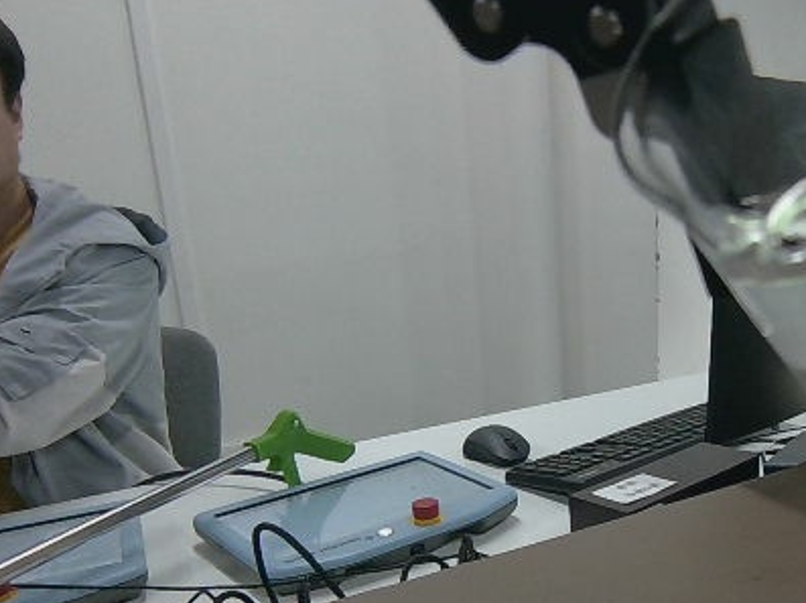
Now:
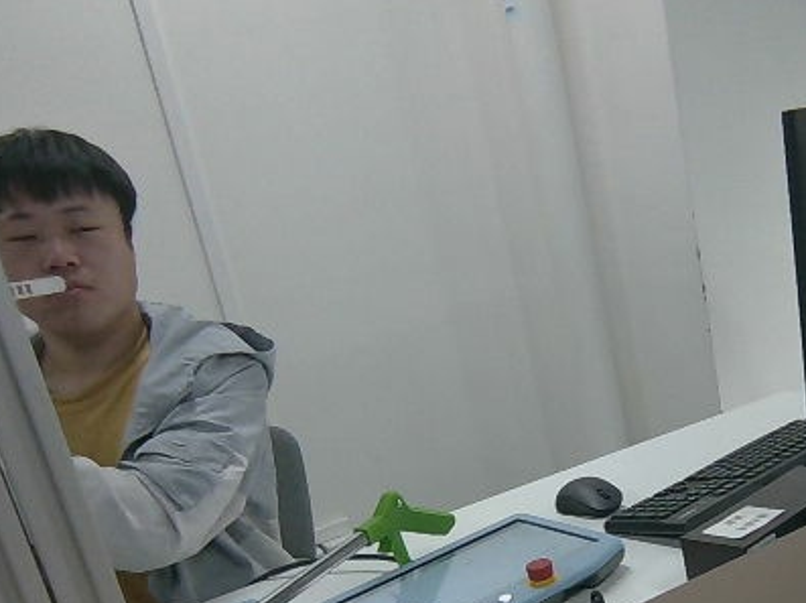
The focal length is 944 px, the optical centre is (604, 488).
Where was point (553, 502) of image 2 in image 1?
[460, 445]
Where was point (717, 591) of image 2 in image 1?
[587, 550]
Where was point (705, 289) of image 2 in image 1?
[658, 259]
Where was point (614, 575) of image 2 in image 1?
[502, 524]
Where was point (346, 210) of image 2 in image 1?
[305, 121]
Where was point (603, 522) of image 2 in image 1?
[505, 472]
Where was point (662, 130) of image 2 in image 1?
hidden
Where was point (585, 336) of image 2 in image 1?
[534, 288]
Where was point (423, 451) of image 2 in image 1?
[354, 381]
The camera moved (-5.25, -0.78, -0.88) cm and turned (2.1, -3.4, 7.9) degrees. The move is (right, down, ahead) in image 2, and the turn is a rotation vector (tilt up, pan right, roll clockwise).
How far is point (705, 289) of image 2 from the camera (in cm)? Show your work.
Match in image 1: (658, 259)
Lens distortion: small
Corrected for the turn = (658, 259) rotated by (-2.1, 3.4, -7.9) degrees = (684, 285)
Disparity in x = 684 − 705 = -21 px
Pixels from centre = 684 − 604 = 80 px
Depth = (focal length × move right − pixels from centre × move ahead) / disparity = (944 × (-5.25) − 80 × (-0.88)) / (-21) = (-4956 − (-70.4)) / (-21) = -4885.6 / (-21) = 232.6 cm
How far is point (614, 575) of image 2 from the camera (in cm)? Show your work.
Match in image 1: (502, 524)
Lens distortion: small
Corrected for the turn = (502, 524) rotated by (-2.1, 3.4, -7.9) degrees = (566, 568)
Disparity in x = 566 − 614 = -48 px
Pixels from centre = 566 − 604 = -38 px
Depth = (focal length × move right − pixels from centre × move ahead) / disparity = (944 × (-5.25) − (-38) × (-0.88)) / (-48) = (-4956 − 33.44) / (-48) = -4989.44 / (-48) = 103.9 cm
